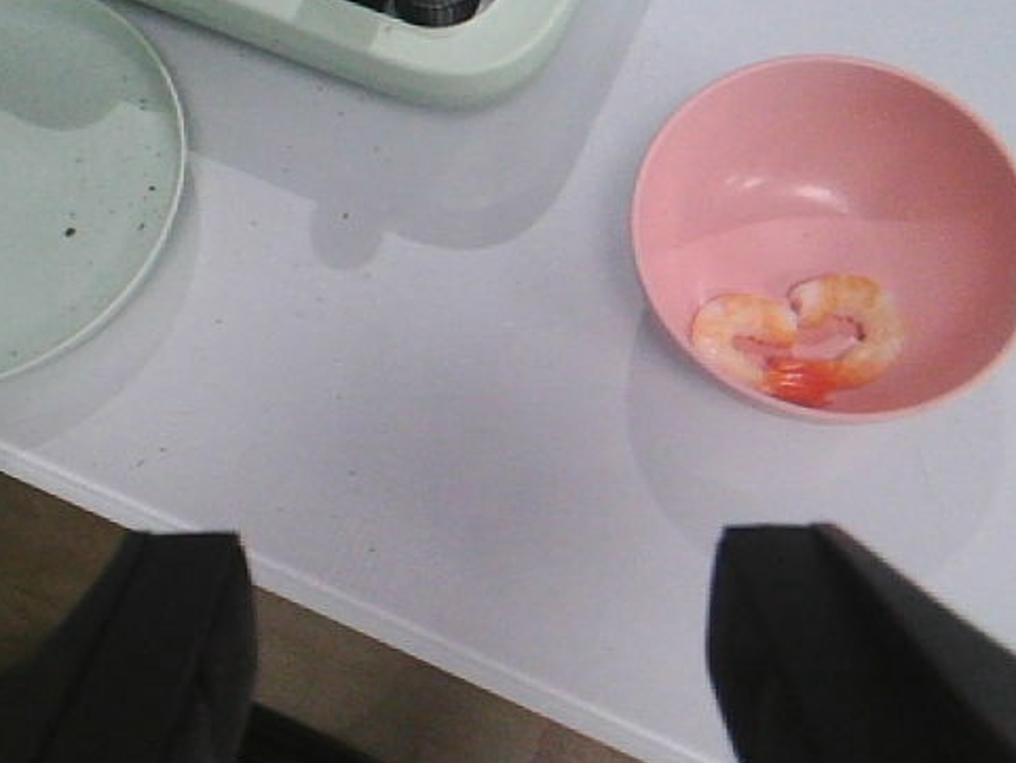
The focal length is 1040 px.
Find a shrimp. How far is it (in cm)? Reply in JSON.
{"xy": [740, 322], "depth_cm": 38.4}
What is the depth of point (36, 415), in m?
0.400
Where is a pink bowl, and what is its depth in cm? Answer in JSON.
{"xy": [805, 168], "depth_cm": 40.1}
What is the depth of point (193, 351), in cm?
40.6
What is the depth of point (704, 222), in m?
0.397
